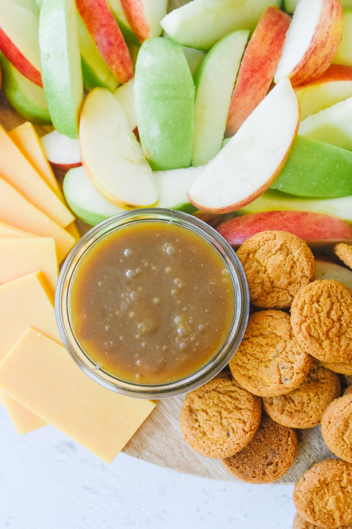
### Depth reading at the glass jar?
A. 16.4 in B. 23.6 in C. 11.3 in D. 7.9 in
C. 11.3 in

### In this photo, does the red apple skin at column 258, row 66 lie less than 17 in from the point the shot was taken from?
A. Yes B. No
A. Yes

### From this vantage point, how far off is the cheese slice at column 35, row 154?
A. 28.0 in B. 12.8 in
B. 12.8 in

